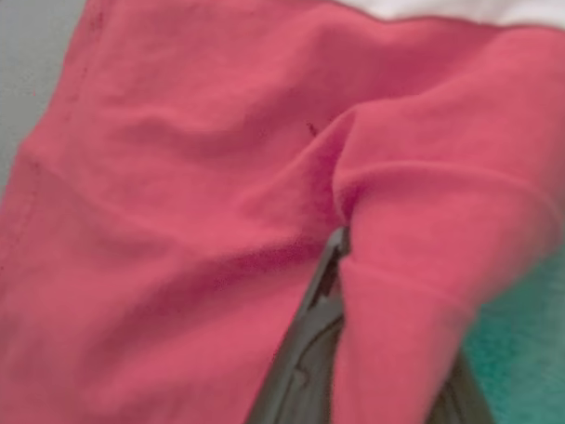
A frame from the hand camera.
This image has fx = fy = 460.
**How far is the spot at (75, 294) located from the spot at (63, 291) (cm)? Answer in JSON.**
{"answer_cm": 0.4}

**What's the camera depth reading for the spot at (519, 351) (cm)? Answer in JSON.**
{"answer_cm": 9.7}

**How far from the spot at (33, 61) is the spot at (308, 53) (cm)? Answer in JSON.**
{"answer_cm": 23.4}

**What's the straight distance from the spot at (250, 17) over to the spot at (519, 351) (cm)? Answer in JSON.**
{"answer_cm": 10.6}

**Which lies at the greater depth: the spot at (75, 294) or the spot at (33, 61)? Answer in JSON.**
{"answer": "spot at (33, 61)"}

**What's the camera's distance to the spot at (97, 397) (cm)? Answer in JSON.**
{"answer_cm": 10.0}

